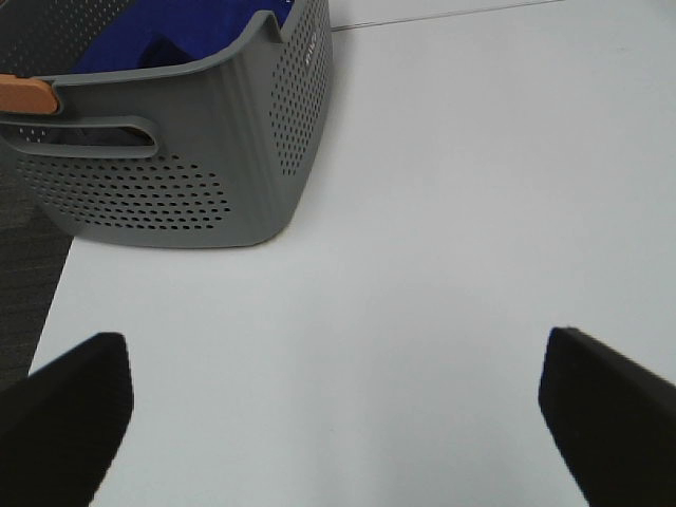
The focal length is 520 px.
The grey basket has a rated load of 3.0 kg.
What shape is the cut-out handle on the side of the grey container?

It is a long, horizontal slot with rounded ends.

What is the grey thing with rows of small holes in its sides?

A plastic basket

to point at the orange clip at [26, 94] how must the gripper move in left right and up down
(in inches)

Needs 7.4 inches to the left and 1.4 inches up to point at the orange clip at [26, 94].

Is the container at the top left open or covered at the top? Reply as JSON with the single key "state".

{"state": "open"}

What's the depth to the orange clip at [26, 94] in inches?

It's about 12.9 inches away.

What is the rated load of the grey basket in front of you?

3.0 kg

